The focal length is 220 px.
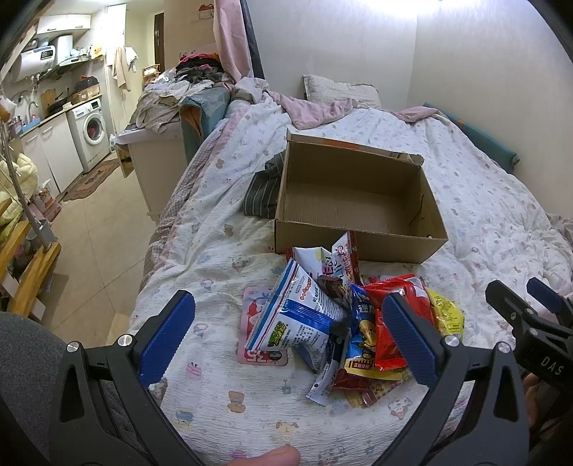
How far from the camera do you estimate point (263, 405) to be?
0.182 m

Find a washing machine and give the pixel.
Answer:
(90,129)

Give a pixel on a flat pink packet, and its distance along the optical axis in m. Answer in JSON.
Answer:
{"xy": [248, 320], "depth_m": 0.268}

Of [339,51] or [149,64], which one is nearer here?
[339,51]

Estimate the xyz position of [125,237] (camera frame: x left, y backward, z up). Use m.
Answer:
(0.942, -1.031, -0.040)

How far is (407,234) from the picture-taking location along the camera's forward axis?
0.410 metres

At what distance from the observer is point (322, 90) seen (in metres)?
1.381

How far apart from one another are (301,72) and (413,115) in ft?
2.994

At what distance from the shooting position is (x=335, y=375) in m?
0.204

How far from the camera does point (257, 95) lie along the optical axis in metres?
0.844

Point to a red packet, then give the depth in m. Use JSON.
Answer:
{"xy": [386, 347], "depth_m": 0.182}

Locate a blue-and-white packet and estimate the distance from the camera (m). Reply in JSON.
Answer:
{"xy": [301, 315], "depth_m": 0.209}

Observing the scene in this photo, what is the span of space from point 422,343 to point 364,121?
3.386ft

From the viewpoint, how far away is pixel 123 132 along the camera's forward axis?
2.226 feet

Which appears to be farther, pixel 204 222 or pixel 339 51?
pixel 339 51

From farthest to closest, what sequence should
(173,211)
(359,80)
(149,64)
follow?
(149,64), (359,80), (173,211)

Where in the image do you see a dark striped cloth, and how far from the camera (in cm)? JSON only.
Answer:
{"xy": [263, 194], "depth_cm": 43.6}

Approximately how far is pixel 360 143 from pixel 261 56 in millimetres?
1242

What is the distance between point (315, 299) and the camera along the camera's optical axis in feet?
0.728

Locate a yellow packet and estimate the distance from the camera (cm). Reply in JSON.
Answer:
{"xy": [446, 312], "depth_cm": 21.6}

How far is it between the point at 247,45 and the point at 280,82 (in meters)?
0.600

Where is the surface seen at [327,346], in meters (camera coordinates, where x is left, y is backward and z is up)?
(-0.046, -0.228, -0.135)

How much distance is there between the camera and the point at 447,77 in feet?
3.327
